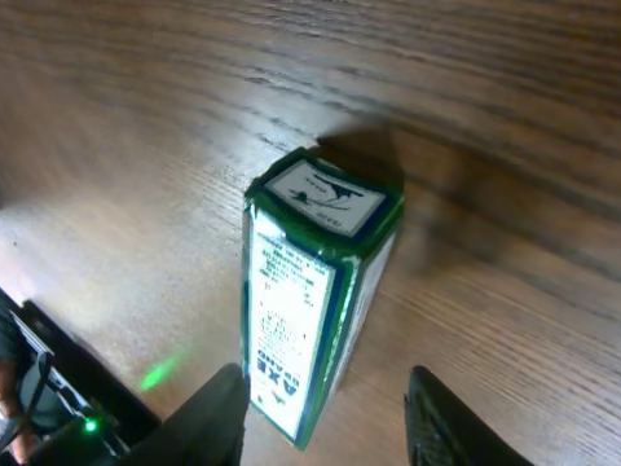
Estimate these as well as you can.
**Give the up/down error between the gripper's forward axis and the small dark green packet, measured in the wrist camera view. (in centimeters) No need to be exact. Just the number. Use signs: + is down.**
-4

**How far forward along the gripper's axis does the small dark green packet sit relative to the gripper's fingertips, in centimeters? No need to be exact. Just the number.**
1

